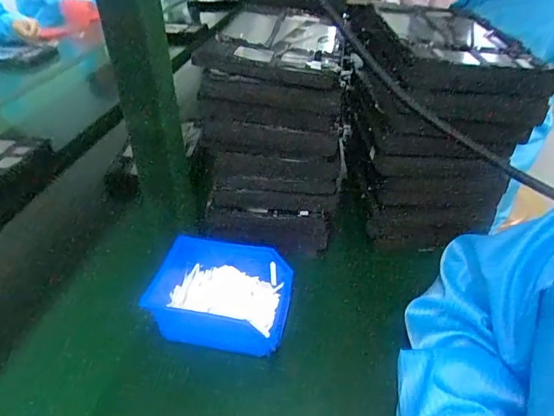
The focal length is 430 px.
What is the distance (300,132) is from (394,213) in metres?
0.167

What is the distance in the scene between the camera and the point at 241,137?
1.649ft

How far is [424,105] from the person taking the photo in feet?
1.511

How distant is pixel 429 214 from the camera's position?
0.555 metres

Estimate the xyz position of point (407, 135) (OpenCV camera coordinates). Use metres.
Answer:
(0.149, -0.082, 0.490)

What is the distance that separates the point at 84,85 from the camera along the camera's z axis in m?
1.310

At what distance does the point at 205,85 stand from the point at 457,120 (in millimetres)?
277

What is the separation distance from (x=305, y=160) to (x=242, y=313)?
0.641 ft

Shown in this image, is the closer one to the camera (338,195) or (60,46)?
(338,195)

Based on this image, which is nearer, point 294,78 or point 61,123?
point 294,78

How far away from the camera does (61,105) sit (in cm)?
136.8

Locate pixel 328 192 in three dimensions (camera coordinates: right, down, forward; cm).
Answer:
(6.5, -1.9, 54.4)

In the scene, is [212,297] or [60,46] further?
[60,46]

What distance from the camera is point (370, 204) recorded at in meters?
0.551

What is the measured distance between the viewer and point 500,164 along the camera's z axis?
1.642ft

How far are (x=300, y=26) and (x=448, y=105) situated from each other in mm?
237

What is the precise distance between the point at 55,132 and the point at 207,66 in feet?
3.943

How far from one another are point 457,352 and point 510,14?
667 mm

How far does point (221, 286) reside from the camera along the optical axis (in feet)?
1.688

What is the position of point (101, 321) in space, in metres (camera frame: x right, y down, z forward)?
(-0.214, 0.138, 0.524)

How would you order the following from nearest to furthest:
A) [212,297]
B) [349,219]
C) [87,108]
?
[212,297] → [349,219] → [87,108]

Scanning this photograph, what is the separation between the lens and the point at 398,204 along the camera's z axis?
550 mm

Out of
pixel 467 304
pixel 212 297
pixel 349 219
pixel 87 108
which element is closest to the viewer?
pixel 467 304
